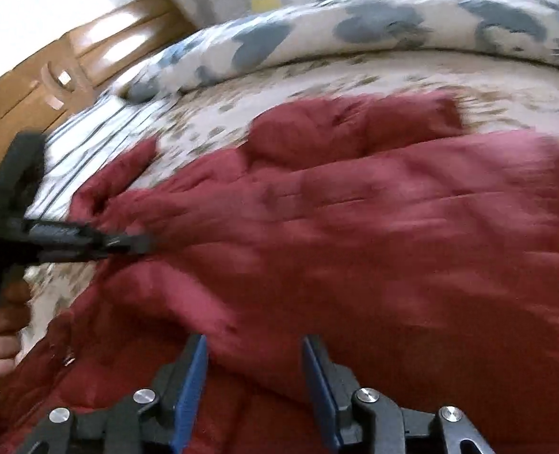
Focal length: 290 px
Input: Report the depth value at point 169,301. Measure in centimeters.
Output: 18.8
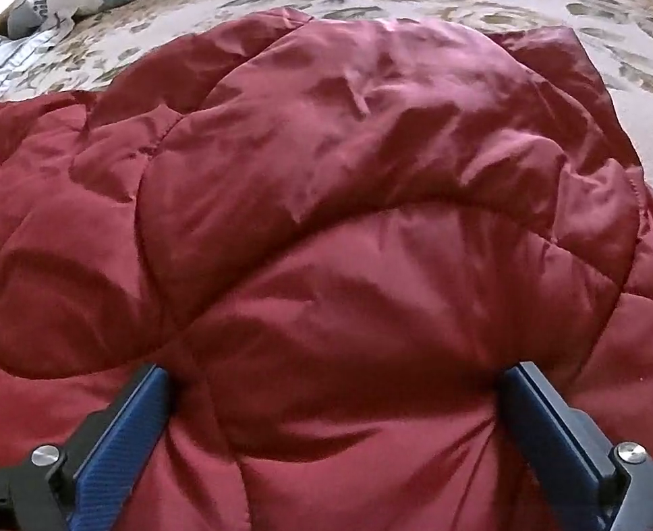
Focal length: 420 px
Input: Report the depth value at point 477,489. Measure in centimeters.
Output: 8.7
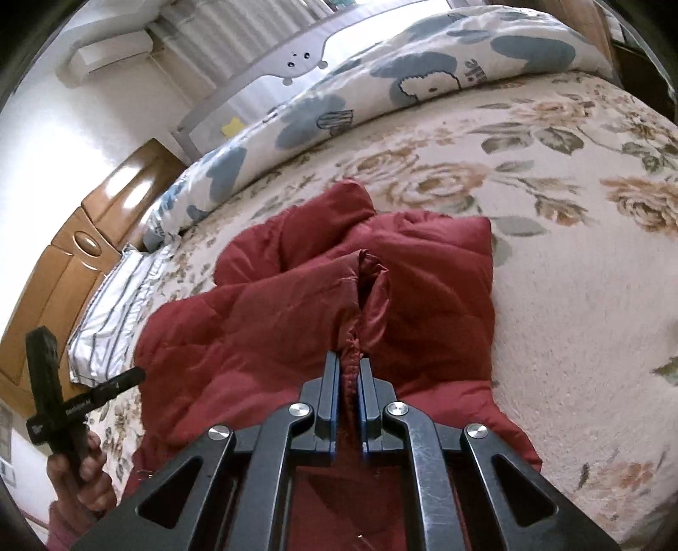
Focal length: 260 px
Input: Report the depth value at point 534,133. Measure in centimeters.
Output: 27.1
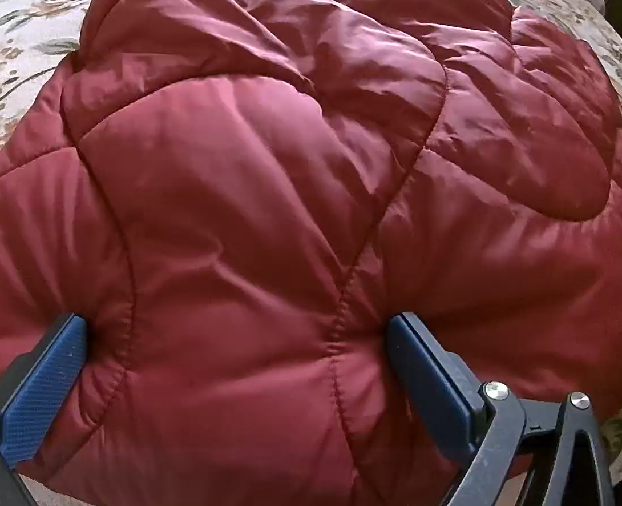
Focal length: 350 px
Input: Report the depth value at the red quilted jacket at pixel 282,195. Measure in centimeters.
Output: 10.7
